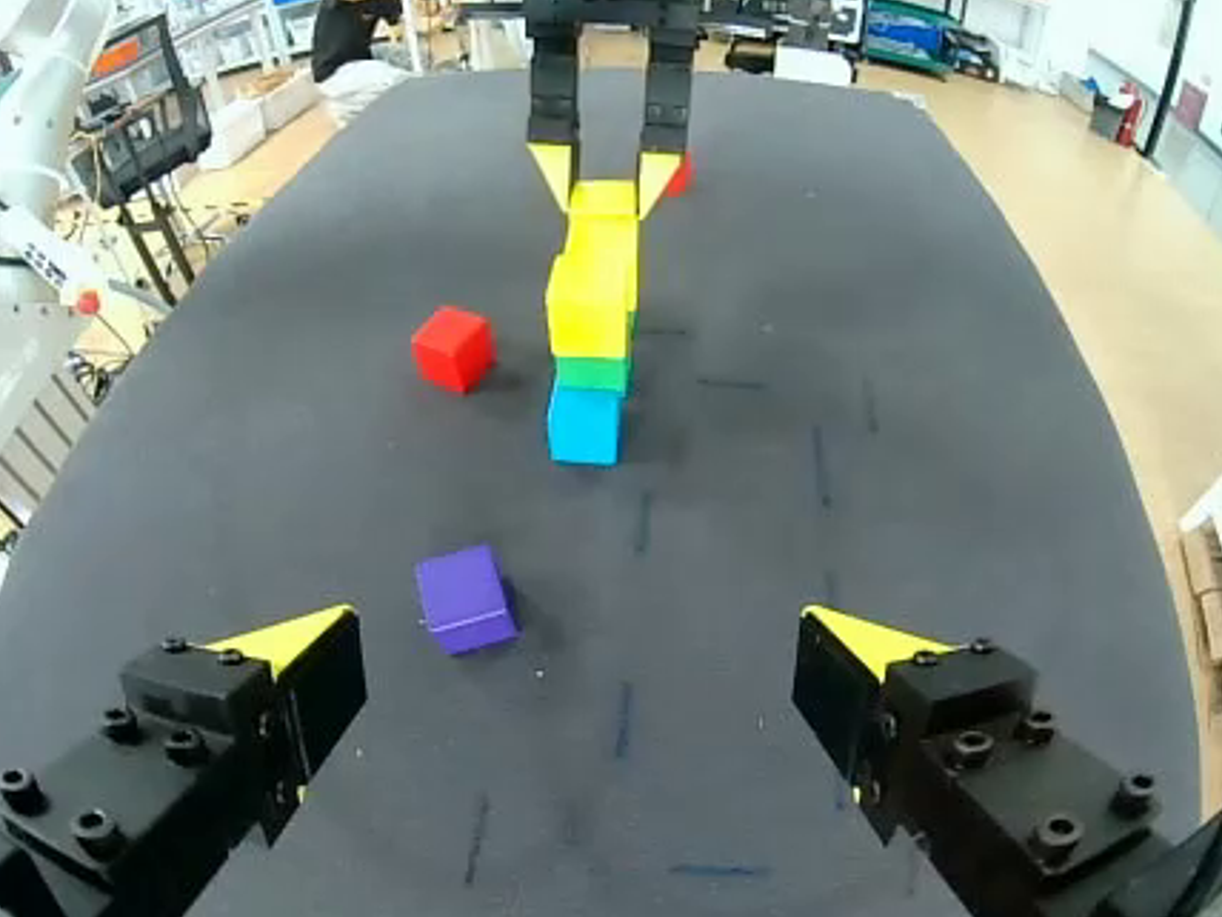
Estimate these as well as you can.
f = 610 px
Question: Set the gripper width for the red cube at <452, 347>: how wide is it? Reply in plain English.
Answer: Something like 40 mm.

